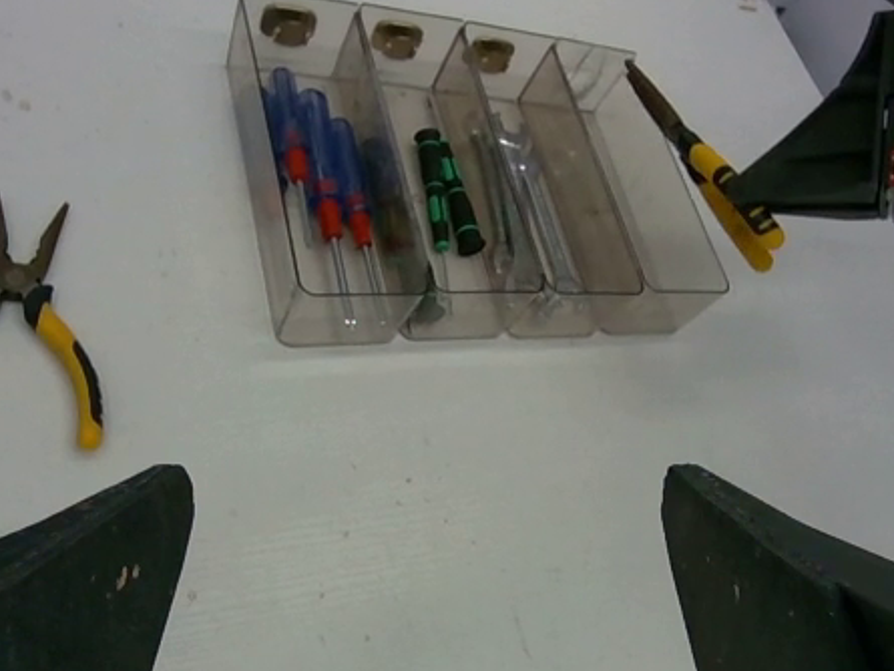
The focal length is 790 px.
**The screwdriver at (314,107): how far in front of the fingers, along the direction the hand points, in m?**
The screwdriver at (314,107): 0.394 m.

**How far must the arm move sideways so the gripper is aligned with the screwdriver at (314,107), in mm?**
87 mm left.

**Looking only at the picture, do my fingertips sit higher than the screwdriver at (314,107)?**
No.

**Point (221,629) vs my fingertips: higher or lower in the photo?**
Point (221,629) is lower in the photo.

